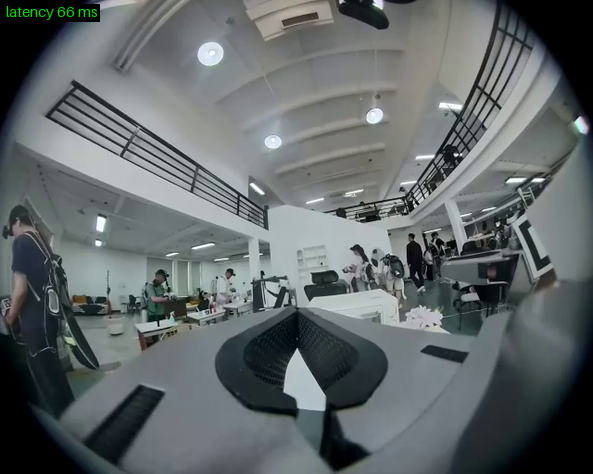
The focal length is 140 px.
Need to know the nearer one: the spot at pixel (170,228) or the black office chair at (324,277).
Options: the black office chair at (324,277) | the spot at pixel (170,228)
the black office chair at (324,277)
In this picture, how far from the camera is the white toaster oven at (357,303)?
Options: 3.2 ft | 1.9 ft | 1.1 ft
1.9 ft
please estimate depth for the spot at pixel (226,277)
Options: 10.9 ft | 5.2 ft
10.9 ft
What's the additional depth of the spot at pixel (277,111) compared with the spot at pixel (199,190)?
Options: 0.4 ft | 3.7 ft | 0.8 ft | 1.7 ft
3.7 ft
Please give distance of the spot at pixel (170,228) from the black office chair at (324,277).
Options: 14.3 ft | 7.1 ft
14.3 ft
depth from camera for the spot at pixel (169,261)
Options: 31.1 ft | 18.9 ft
18.9 ft
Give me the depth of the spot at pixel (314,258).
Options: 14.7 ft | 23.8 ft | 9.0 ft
14.7 ft
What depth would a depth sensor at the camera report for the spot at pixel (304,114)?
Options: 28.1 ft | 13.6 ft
13.6 ft
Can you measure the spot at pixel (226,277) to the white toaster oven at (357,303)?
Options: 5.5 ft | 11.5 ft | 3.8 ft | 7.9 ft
11.5 ft
